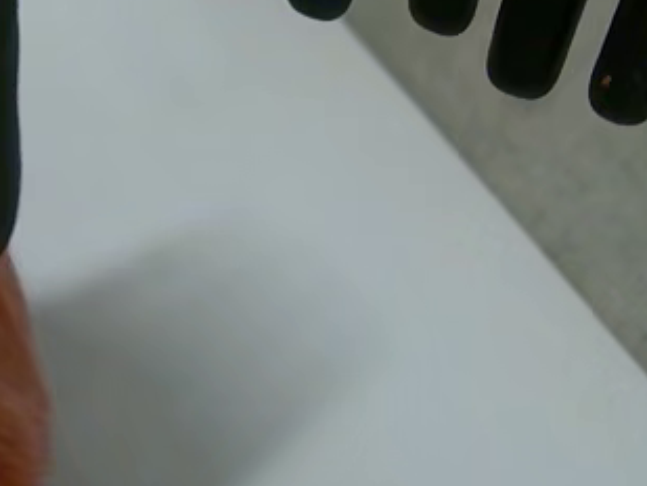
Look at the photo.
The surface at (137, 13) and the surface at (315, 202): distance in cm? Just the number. 14.3
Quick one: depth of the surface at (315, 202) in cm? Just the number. 44.0
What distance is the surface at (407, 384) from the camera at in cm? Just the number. 39.0
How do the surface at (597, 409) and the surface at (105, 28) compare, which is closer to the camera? surface at (105, 28)
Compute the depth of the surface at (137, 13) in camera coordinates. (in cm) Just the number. 45.0
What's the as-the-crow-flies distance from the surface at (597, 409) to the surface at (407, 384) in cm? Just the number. 18.9
